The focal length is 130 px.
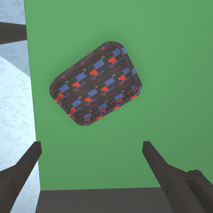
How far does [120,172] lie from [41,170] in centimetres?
29.8

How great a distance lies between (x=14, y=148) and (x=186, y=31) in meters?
1.900

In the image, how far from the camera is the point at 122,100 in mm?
352

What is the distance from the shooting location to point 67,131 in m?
0.393

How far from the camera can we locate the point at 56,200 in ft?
1.777

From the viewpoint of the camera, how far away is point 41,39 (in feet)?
0.878

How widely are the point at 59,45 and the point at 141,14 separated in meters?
0.182

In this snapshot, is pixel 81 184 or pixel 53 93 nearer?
pixel 53 93

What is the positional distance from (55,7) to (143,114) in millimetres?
340

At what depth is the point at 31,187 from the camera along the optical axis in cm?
193.8

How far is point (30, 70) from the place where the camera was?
0.292 meters

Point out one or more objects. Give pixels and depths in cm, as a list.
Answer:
- tray (96, 84): 33.6 cm

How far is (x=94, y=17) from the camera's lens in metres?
0.268

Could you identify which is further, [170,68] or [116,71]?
[170,68]

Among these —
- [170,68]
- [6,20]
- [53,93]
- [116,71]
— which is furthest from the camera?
[6,20]

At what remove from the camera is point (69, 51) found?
11.37 inches

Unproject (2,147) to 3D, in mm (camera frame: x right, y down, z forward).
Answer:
(-1242, 488, 1492)

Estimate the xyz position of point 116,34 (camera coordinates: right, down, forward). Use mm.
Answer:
(22, -156, 292)
